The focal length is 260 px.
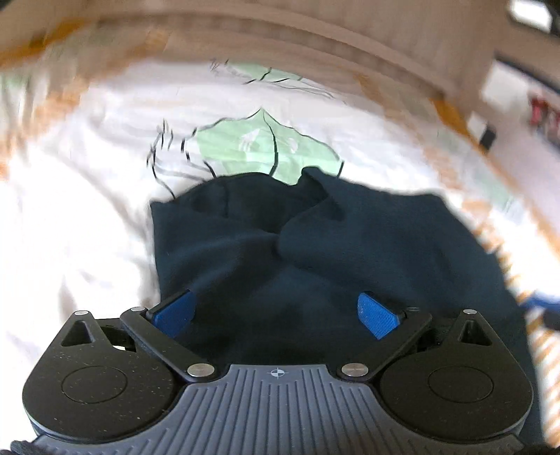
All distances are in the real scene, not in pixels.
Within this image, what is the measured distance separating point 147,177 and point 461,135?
3.544 feet

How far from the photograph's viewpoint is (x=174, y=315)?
10.8 centimetres

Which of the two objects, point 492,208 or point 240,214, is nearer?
point 240,214

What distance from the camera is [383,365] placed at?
0.198 feet

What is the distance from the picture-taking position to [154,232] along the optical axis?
187 mm

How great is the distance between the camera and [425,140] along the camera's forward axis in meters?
0.592

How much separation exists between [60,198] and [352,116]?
0.551 meters

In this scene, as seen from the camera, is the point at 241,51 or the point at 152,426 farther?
the point at 241,51

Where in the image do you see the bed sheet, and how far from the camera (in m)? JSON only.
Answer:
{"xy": [88, 217], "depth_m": 0.184}

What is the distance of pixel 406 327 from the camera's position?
0.260 feet

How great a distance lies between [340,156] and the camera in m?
0.397

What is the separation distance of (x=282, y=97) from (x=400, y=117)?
0.447m

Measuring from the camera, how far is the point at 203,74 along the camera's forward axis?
21.62 inches

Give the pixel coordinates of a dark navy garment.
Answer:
(315, 252)

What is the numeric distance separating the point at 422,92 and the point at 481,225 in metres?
0.982

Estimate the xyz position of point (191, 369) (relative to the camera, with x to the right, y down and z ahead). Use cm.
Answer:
(-2.3, 3.6, 6.0)

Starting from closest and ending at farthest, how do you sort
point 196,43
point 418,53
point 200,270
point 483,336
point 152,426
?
point 152,426
point 483,336
point 200,270
point 196,43
point 418,53

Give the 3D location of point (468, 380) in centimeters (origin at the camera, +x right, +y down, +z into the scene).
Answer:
(5.0, 3.8, 4.5)

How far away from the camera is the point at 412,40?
824mm
